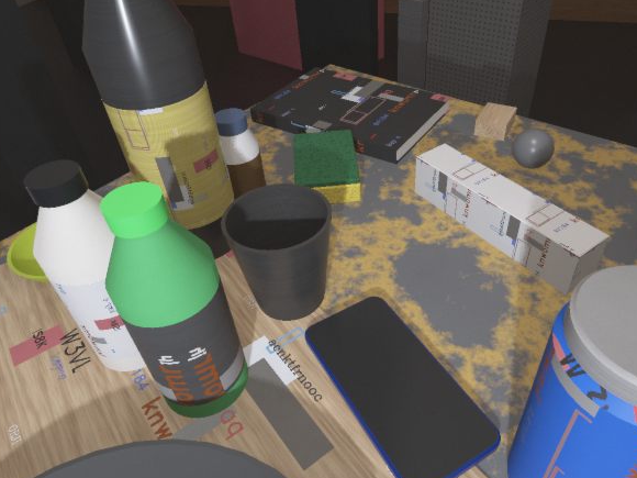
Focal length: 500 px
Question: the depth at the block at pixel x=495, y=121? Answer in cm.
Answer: Approx. 56.7cm

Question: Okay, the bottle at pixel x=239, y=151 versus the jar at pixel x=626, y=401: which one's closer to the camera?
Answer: The jar

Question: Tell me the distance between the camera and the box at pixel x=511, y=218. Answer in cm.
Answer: Approx. 40.6cm

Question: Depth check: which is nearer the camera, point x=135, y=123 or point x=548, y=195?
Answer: Point x=135, y=123

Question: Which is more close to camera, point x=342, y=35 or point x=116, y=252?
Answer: Point x=116, y=252

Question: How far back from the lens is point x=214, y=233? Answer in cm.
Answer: Approx. 44.2cm

